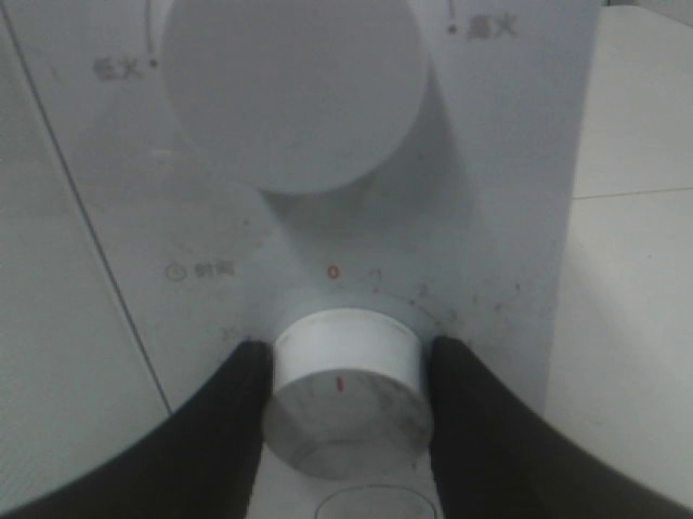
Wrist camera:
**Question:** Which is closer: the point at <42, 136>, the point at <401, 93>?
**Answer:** point at <401, 93>

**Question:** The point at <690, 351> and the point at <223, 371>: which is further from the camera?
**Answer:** point at <690, 351>

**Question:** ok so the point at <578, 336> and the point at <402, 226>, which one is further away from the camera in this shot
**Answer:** point at <578, 336>

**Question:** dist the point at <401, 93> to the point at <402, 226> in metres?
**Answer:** 0.035

